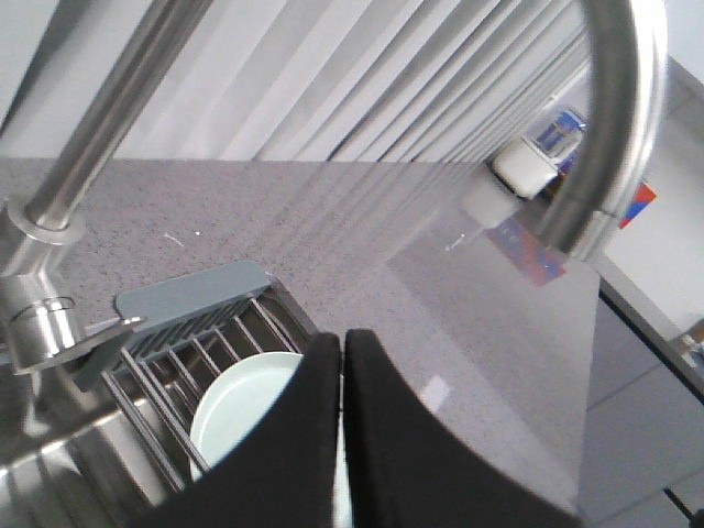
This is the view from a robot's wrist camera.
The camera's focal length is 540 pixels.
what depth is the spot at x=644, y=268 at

around 2341 mm

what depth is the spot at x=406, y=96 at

around 941 mm

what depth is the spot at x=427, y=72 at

around 910 mm

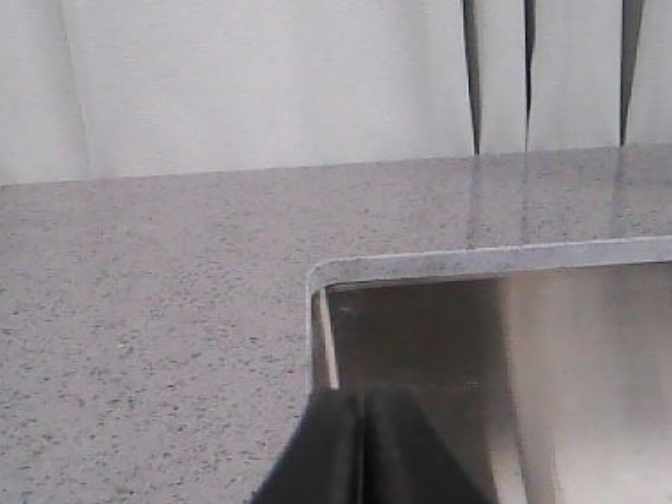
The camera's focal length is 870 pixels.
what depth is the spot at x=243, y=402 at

around 373 mm

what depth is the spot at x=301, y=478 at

around 91 mm

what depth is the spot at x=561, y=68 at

around 622 mm

